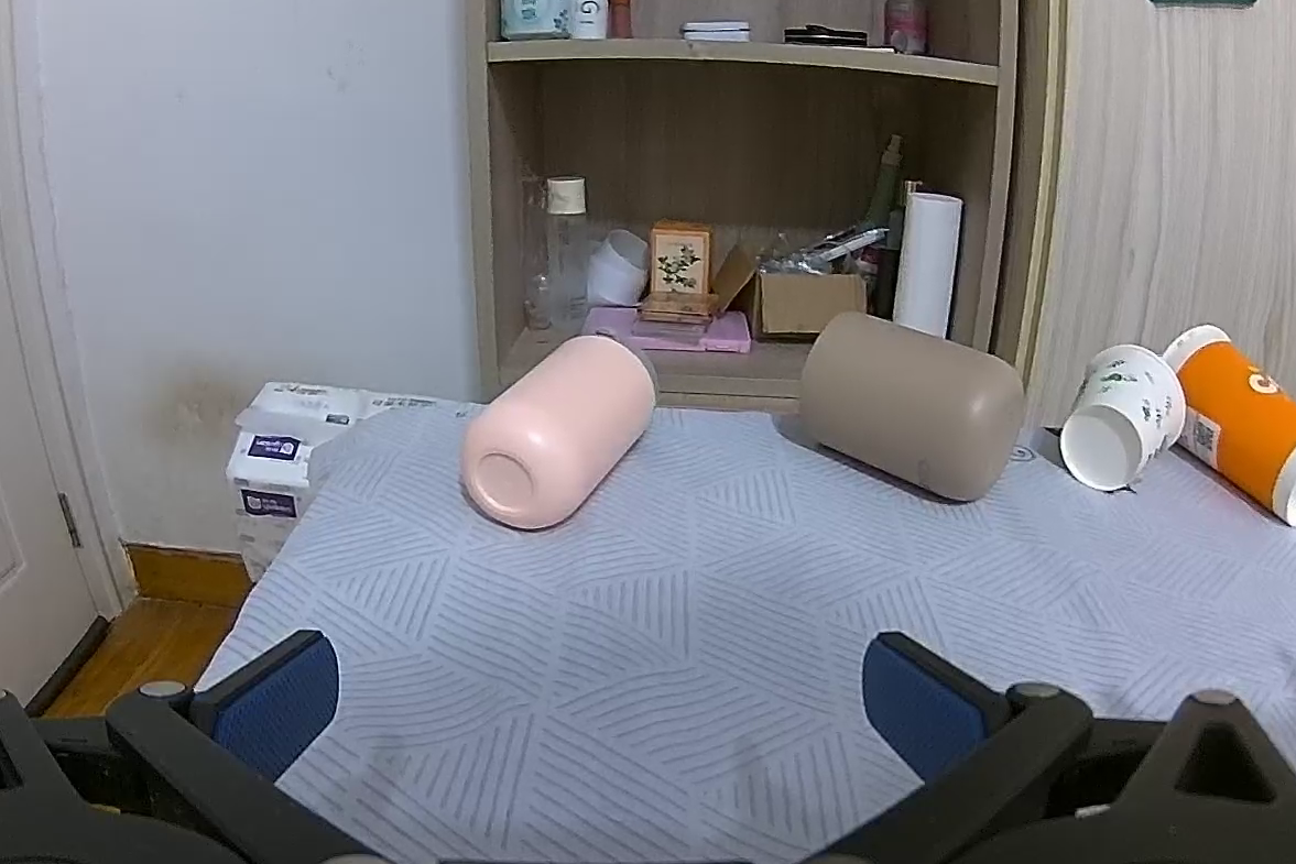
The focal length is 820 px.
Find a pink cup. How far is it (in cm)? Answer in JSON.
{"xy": [557, 434], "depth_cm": 35.4}
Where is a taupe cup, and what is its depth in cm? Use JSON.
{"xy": [912, 404], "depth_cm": 38.3}
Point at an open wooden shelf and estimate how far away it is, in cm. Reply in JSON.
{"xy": [742, 55], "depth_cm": 65.5}
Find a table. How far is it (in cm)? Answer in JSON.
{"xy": [692, 603], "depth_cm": 32.5}
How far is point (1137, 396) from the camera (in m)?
0.391
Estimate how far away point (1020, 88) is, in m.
0.624
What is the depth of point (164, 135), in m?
1.073
